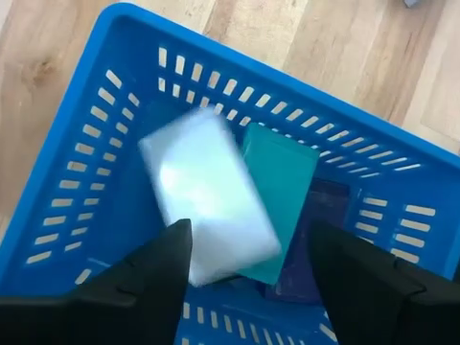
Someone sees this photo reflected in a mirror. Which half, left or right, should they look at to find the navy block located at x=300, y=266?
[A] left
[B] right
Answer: A
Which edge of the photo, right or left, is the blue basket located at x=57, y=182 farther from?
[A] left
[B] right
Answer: B
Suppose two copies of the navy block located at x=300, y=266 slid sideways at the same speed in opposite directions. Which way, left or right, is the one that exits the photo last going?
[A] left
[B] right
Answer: A
